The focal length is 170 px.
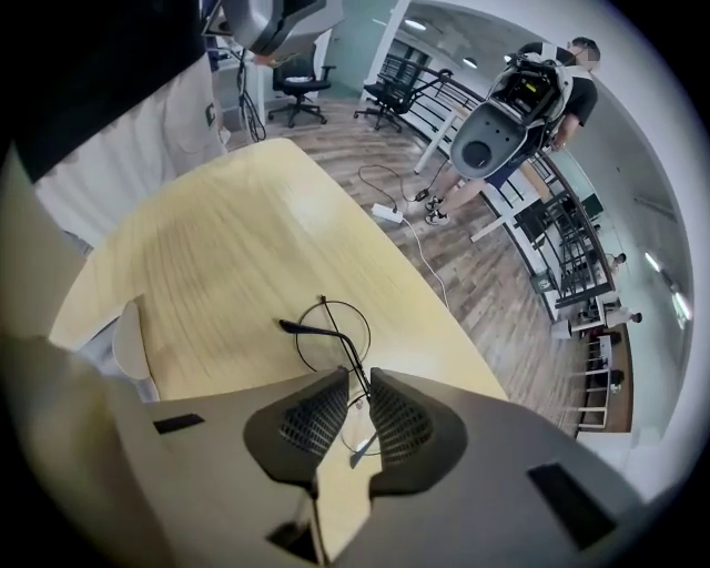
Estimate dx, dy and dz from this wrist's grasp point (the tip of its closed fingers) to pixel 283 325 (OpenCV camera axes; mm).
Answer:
(-48, -25, 9)

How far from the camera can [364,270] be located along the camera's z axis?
14.9cm

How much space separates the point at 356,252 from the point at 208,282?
0.422ft

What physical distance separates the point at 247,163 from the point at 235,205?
0.232ft

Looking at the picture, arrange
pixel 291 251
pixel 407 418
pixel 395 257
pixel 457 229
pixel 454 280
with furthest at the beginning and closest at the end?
pixel 457 229, pixel 454 280, pixel 395 257, pixel 291 251, pixel 407 418

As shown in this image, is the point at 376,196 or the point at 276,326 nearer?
the point at 276,326

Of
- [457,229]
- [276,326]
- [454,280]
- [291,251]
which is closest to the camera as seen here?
[276,326]

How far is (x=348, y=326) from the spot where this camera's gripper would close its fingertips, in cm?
3.2

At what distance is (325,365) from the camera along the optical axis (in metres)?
0.115

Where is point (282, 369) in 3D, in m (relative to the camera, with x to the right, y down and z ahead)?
(-0.054, 0.058, 0.105)

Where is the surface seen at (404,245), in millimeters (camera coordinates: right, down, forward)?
(327, -302, 1186)

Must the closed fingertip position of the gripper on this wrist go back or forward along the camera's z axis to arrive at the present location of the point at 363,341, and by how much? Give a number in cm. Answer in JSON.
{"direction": "forward", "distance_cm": 2.2}

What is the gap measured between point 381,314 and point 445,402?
0.279ft

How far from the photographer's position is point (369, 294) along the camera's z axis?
0.143 metres

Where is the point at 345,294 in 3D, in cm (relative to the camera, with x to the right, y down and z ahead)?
(-1.1, 0.6, 13.7)

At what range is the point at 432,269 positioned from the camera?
1.186 m

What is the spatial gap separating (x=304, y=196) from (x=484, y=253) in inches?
73.42

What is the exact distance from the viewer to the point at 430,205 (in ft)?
4.611

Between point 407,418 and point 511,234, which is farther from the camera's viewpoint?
point 511,234

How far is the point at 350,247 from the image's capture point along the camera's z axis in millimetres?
152

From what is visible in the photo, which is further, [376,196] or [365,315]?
[376,196]

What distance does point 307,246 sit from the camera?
0.140 m

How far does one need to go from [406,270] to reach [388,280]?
24mm

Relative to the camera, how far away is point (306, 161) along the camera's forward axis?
0.172 meters

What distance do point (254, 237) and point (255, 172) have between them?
9.2cm

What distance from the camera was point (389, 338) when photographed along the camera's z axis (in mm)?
135

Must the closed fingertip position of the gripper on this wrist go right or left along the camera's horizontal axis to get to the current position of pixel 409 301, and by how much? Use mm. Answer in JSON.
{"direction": "right", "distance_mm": 54}
